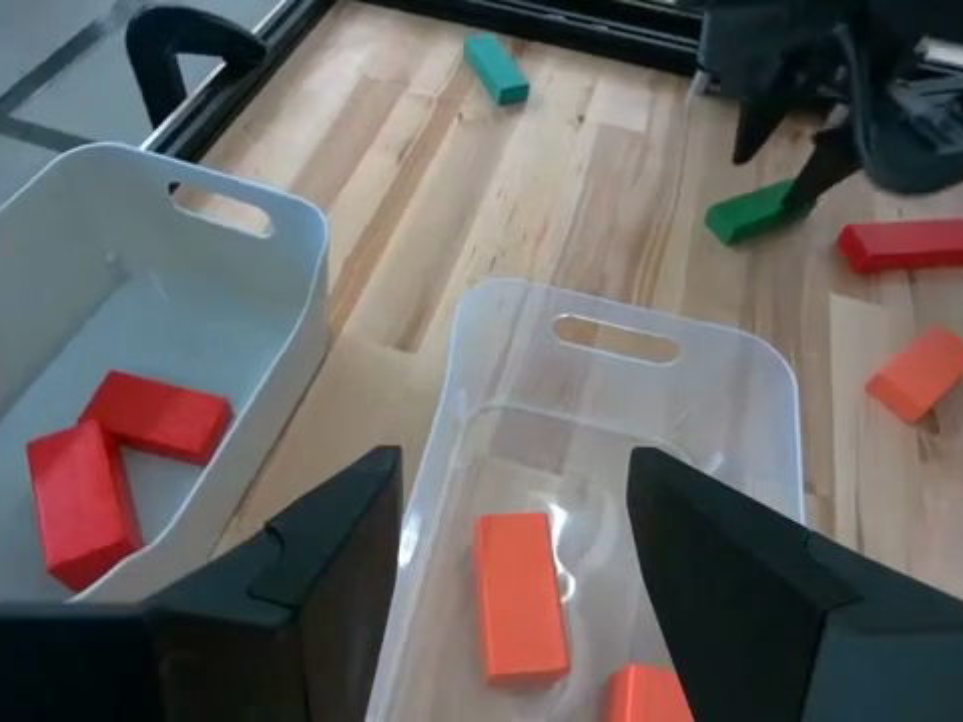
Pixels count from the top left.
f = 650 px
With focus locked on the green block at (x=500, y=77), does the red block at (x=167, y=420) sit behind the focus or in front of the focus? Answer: in front of the focus
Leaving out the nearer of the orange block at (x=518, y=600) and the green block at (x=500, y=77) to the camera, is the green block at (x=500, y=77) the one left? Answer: yes
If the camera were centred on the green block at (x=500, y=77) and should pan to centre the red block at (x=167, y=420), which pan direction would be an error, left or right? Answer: right
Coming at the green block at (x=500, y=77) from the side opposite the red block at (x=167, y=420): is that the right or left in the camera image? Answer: right
